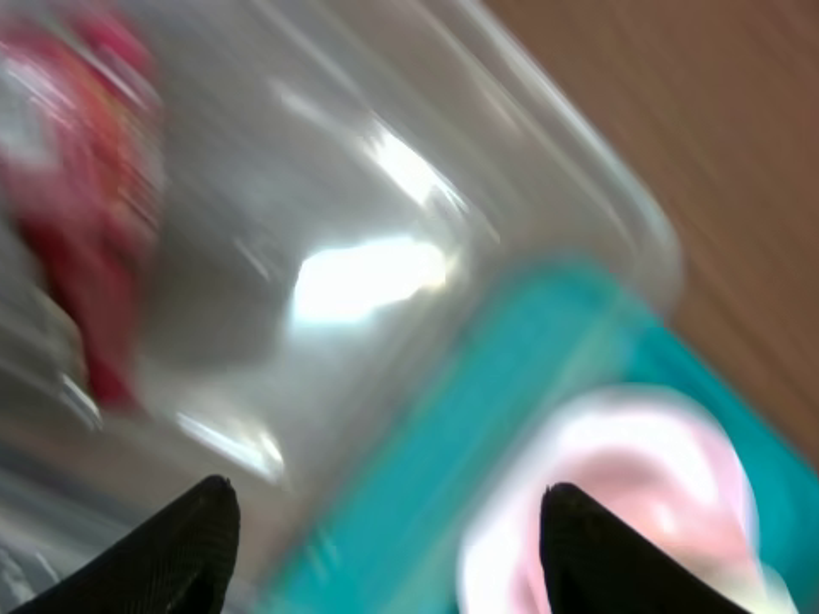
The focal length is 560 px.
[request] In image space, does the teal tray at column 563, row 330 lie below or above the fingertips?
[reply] The teal tray at column 563, row 330 appears above the fingertips in the photo.
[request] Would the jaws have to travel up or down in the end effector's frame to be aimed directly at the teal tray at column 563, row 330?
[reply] Go down.
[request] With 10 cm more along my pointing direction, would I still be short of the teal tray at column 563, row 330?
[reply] yep
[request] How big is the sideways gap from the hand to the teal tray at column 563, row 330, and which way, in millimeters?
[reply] That's 91 mm right.
